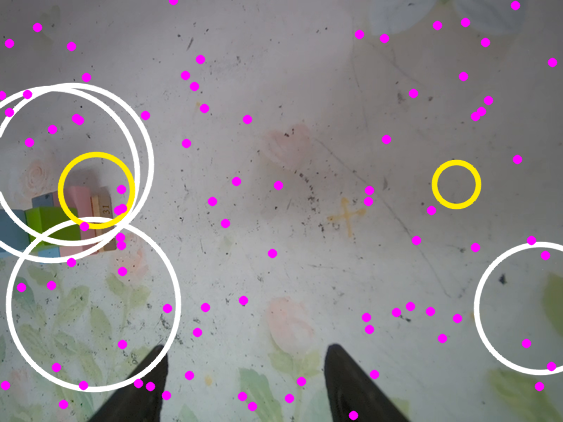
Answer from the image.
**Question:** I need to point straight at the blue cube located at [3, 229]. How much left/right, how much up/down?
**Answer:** 17.4 cm left and 0.7 cm up, then it's aligned.

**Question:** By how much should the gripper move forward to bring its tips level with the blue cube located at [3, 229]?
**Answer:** 9.1 cm or so.

